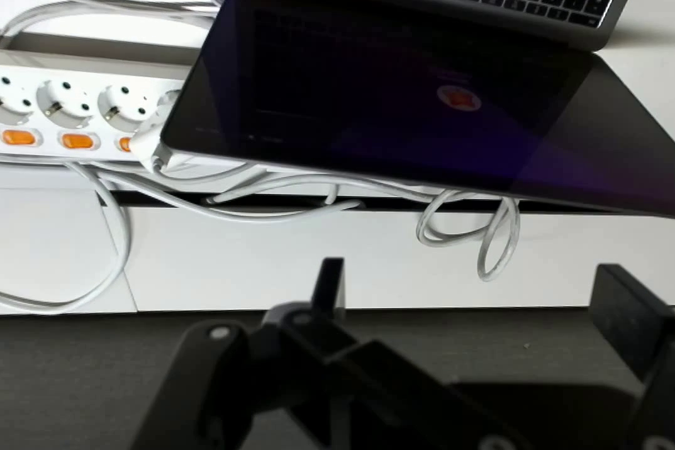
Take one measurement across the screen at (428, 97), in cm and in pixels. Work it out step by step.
True size: about 29.8 cm
Endpoints: (195, 65), (664, 130)
Size in the image = sqrt((664 - 195)^2 + (130 - 65)^2) = 473 px
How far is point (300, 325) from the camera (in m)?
0.112
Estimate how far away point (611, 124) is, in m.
0.302
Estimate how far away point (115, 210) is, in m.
0.445
